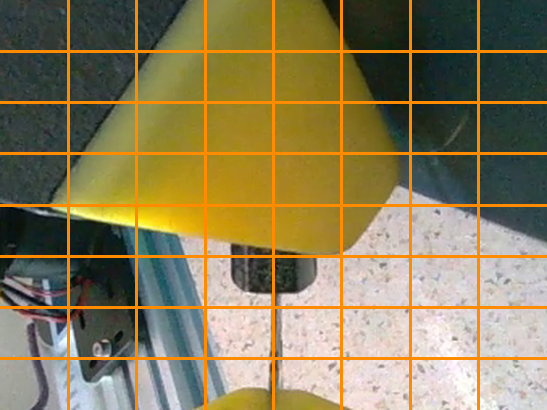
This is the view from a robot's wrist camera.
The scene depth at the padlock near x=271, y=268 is 90 mm.
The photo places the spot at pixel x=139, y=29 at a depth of 61 mm.
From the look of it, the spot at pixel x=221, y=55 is 62 mm from the camera.
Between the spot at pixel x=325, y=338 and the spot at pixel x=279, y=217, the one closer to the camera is the spot at pixel x=279, y=217.
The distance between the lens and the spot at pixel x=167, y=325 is 394 mm.
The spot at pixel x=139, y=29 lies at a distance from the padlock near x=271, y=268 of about 42 mm.
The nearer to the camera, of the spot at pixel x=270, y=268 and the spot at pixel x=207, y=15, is the spot at pixel x=207, y=15.
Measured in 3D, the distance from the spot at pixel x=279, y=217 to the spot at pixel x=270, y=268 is 18 mm.
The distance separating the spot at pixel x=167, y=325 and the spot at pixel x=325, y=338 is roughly 129 mm.
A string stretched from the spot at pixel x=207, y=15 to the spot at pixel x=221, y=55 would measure 4 mm.
